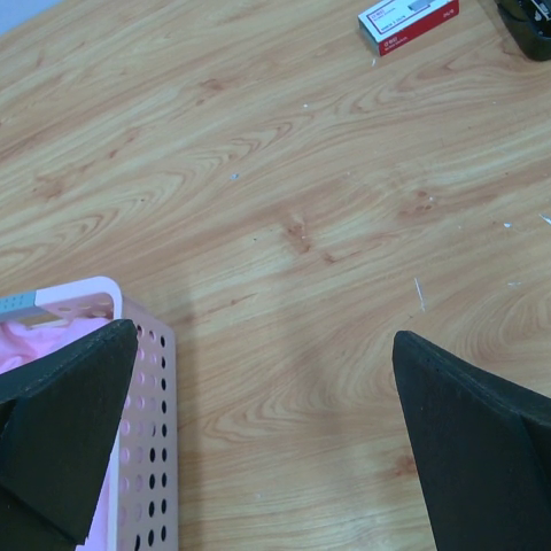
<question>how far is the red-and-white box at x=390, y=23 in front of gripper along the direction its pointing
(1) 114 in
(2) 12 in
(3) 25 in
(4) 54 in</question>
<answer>2</answer>
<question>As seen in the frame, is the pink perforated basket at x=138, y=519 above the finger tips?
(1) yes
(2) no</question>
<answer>2</answer>
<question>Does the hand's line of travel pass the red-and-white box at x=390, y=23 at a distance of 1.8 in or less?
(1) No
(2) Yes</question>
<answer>1</answer>
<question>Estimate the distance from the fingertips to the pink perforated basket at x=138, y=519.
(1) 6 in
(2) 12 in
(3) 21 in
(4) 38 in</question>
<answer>1</answer>
